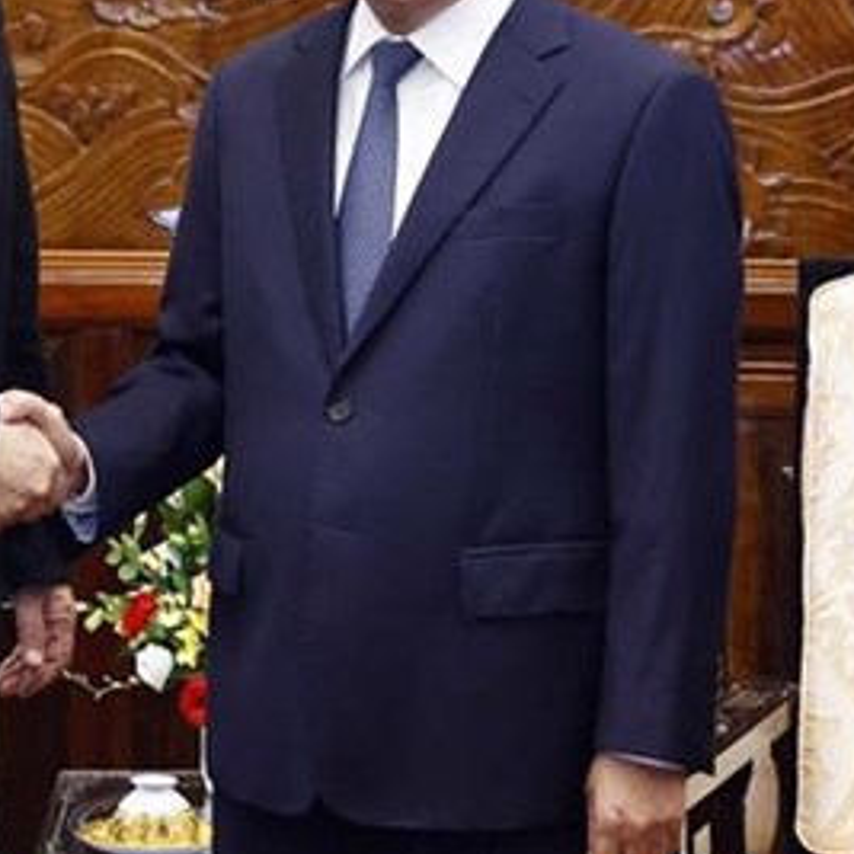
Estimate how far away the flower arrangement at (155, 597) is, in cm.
247.9
